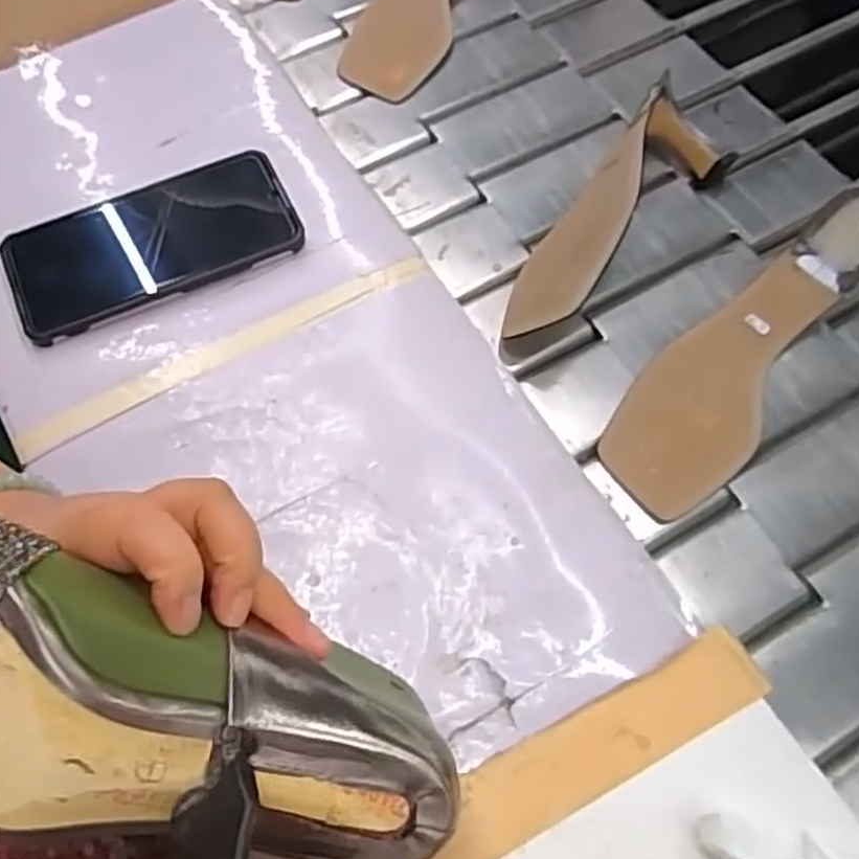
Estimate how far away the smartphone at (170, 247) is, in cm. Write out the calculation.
Opposite edges: (13, 297), (286, 193)
True size across the view: about 17.0 cm
Size in pixels = sqrt((286 - 13)^2 + (297 - 193)^2) = 292 px
Focal length: about 780 px
Depth = focal length * true size / size in pixels = 780 * 17.0 / 292 = 45.4 cm
